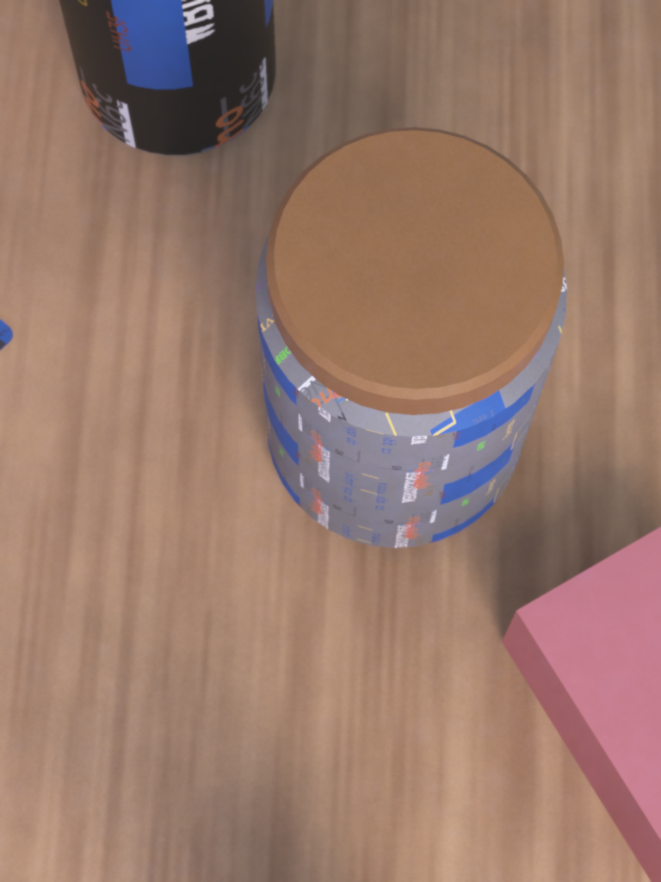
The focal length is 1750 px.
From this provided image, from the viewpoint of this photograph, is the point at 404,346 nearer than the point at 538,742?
Yes

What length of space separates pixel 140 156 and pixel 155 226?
2.7cm

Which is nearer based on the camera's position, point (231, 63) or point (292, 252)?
point (292, 252)

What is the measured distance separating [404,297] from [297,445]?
0.240ft

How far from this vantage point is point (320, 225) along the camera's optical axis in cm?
43.1

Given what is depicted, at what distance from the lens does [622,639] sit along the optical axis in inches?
19.24

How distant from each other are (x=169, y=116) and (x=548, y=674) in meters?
0.211

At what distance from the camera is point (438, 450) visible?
0.447m

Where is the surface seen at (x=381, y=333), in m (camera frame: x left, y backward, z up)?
(-0.012, -0.422, 0.026)

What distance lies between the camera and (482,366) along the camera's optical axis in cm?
42.0

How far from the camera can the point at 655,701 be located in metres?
0.483

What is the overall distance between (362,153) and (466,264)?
39 mm

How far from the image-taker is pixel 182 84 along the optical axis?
1.757 feet

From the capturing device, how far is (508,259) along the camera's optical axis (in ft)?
1.406

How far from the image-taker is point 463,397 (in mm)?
423

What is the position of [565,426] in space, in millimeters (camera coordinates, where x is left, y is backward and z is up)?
(-74, -553, 4)
